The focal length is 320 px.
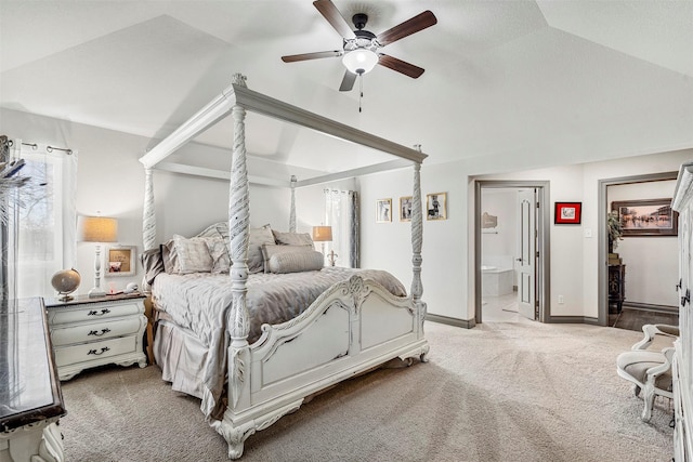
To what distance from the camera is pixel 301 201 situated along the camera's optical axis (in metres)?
5.15

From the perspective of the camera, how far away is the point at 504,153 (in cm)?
398

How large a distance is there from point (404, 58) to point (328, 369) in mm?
2947

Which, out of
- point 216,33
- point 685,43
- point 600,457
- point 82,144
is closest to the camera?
point 600,457

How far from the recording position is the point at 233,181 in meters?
1.92

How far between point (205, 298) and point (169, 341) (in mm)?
844

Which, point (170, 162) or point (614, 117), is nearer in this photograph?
point (614, 117)

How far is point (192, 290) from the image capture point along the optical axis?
243cm

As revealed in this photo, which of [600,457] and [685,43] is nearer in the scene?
[600,457]

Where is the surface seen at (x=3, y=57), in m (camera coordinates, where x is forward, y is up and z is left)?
(2.44, 1.33, 2.63)

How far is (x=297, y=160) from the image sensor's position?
503 centimetres

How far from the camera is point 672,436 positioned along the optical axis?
1.96m

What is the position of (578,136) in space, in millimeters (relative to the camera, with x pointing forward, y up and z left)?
(3412, 1013, -2497)

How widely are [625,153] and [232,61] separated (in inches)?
156

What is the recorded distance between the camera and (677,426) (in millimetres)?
1490

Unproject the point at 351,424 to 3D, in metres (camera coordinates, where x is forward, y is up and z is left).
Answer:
(2.09, -1.27, -0.03)

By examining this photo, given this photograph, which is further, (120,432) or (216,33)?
(216,33)

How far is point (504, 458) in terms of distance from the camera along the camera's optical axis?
177cm

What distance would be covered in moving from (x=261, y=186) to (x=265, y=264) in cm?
158

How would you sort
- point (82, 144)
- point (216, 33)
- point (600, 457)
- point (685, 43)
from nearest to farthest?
1. point (600, 457)
2. point (685, 43)
3. point (216, 33)
4. point (82, 144)

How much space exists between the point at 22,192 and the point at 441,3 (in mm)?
2757

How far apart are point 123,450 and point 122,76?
9.78 feet

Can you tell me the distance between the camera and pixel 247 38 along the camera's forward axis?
279 cm
